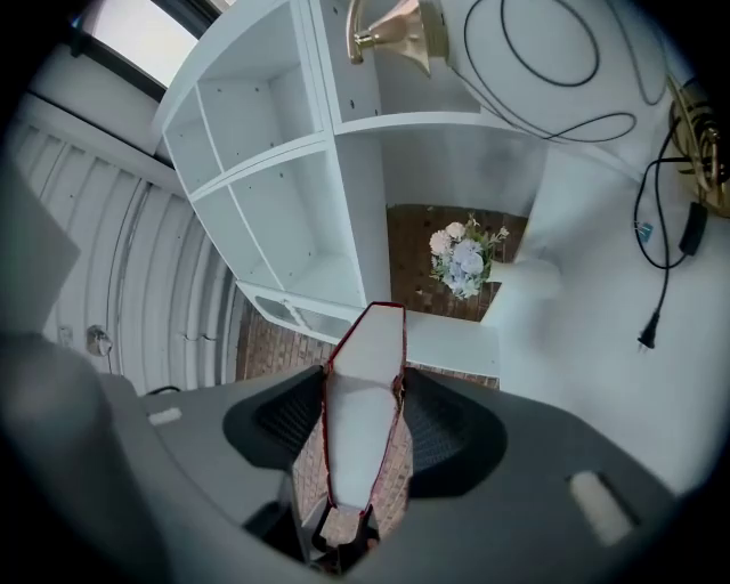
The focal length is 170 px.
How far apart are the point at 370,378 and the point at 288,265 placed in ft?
1.94

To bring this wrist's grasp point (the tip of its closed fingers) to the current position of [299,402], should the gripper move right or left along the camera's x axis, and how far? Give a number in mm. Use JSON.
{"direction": "left", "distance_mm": 24}

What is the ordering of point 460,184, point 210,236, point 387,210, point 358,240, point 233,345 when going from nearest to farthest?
point 358,240 < point 210,236 < point 460,184 < point 387,210 < point 233,345

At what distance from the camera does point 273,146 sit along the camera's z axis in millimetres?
411

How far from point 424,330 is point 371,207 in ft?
1.83

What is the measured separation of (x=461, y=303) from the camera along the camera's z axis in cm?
82.8

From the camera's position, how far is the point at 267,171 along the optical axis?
42.4 cm

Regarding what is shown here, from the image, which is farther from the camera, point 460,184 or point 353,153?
point 460,184

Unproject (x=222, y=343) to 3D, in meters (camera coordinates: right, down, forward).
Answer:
(-1.188, 0.478, 1.157)

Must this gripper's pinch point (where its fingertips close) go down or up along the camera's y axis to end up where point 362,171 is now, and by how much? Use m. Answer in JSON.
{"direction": "up", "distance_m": 0.289}

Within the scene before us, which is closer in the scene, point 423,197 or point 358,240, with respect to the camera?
point 358,240

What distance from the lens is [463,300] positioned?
0.83 meters

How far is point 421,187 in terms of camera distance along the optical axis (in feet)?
2.75

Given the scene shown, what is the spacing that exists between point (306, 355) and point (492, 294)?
3.835 ft

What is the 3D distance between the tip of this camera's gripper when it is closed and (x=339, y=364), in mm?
15

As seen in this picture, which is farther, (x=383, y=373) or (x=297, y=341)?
(x=297, y=341)

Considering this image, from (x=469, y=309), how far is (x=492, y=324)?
0.16m

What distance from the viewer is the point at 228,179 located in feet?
1.06

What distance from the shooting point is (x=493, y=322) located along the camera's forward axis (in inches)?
25.47

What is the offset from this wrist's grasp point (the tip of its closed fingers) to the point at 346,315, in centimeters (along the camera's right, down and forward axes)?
(-5.3, 3.5, 41.3)

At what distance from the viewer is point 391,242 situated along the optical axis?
993 millimetres

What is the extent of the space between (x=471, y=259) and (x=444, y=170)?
0.61m

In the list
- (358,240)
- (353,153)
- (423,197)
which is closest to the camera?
(353,153)

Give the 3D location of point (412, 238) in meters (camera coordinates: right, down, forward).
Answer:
(0.268, -0.275, 0.958)

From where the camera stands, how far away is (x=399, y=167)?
2.426ft

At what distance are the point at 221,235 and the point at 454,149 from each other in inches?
40.60

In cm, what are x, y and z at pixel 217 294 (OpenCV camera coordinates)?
(-113.1, 6.4, 107.6)
